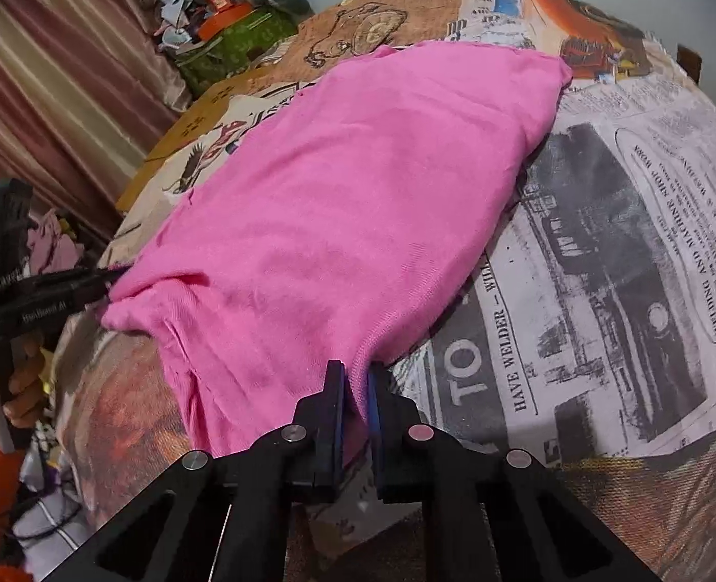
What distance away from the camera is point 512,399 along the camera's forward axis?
0.10 metres

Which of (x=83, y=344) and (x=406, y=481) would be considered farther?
(x=83, y=344)

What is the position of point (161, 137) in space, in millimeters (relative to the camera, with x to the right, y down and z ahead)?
(-1057, -840, 1321)

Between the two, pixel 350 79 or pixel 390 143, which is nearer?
pixel 390 143

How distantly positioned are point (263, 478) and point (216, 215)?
172 millimetres

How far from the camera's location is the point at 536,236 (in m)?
0.13

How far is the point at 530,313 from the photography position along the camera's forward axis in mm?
121

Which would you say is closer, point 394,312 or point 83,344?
point 394,312

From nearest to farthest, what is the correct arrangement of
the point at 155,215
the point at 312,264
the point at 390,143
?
the point at 312,264
the point at 390,143
the point at 155,215

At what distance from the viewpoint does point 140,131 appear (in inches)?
48.17

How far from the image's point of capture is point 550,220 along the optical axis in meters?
0.13

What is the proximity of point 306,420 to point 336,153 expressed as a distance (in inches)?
5.84

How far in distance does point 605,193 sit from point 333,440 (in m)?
0.17

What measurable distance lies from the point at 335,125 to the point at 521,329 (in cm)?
16.5

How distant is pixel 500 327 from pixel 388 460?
77 millimetres

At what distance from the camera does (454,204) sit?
135 mm

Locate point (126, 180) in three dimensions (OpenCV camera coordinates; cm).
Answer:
(-118.9, -58.2, 124.1)

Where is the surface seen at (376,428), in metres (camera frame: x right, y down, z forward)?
(0.005, 0.038, 0.081)

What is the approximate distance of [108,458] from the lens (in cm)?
10.0

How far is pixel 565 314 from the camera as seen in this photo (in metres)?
0.12

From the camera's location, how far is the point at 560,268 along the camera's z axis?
125mm

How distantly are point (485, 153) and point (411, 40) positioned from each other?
0.37 metres

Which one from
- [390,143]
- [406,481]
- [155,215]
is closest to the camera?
[406,481]
